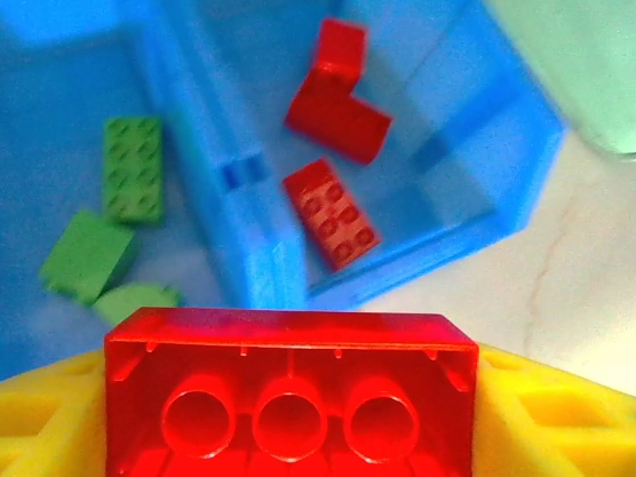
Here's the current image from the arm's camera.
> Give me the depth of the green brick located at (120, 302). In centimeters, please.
around 22.1 centimeters
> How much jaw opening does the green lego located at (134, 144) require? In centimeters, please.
around 3.2 centimeters
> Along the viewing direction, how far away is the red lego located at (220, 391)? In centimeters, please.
around 7.2 centimeters
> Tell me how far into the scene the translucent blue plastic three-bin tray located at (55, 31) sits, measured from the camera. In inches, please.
around 10.7 inches
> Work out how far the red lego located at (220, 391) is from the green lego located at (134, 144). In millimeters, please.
around 214 millimeters
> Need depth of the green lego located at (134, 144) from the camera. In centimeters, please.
around 26.1 centimeters
